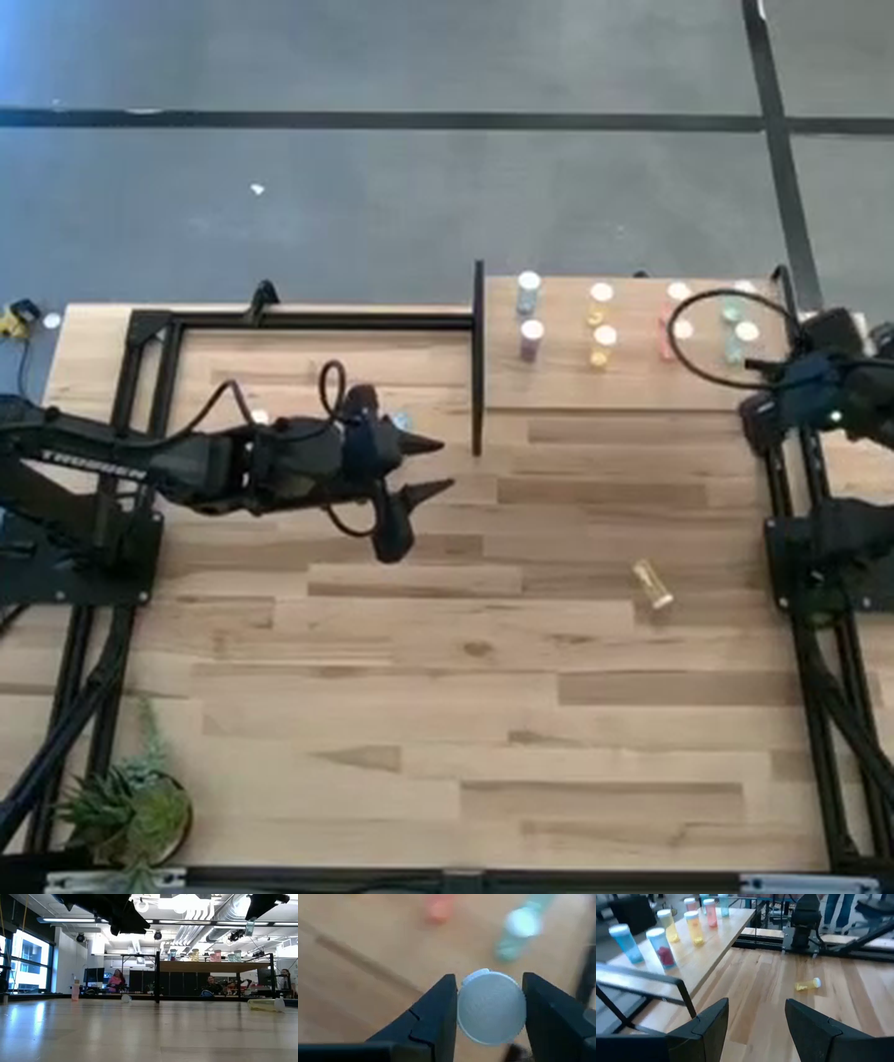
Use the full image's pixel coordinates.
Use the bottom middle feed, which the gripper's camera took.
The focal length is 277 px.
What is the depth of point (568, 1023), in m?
0.07
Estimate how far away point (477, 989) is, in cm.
10.1
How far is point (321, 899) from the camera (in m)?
0.28
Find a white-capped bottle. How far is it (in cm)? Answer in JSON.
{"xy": [489, 1007], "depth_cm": 10.1}
